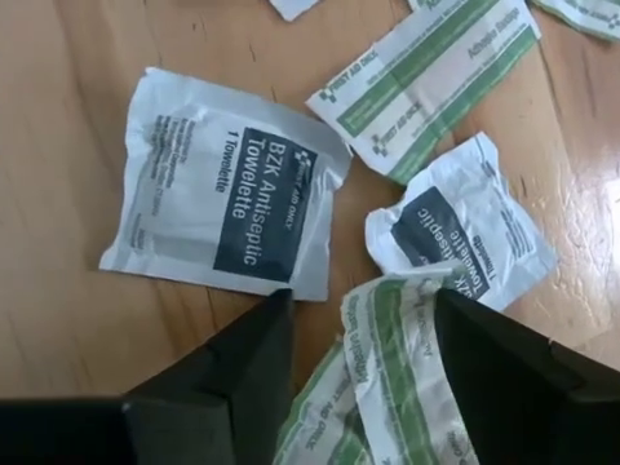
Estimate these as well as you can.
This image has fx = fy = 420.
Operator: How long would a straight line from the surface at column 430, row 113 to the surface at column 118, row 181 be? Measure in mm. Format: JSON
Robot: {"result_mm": 86}
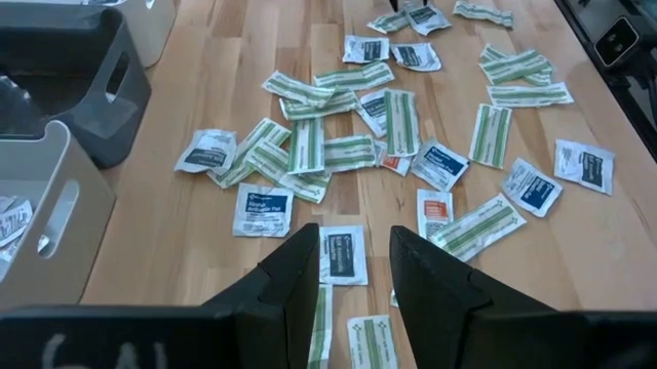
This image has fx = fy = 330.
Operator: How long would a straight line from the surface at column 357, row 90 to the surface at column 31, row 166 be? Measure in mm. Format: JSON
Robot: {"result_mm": 319}
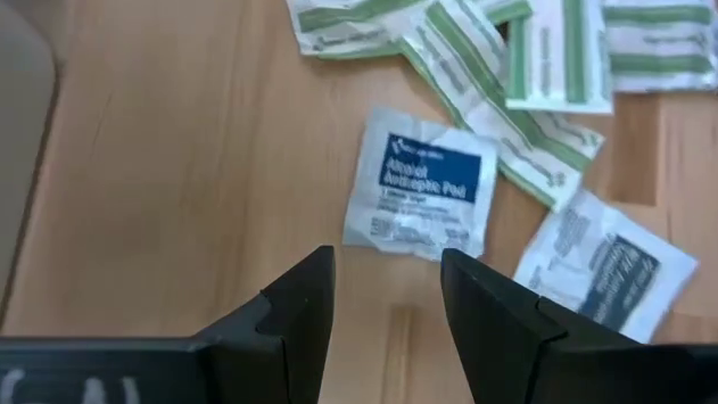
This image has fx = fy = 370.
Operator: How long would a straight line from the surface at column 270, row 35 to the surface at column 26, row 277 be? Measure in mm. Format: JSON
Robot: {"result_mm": 114}
